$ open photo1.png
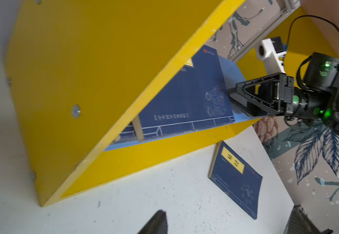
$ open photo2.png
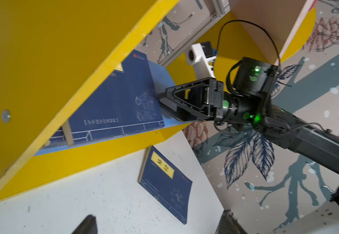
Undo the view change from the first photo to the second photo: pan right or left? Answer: Left.
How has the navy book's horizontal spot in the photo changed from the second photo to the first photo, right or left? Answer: Right.
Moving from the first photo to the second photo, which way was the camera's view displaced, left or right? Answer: Right.
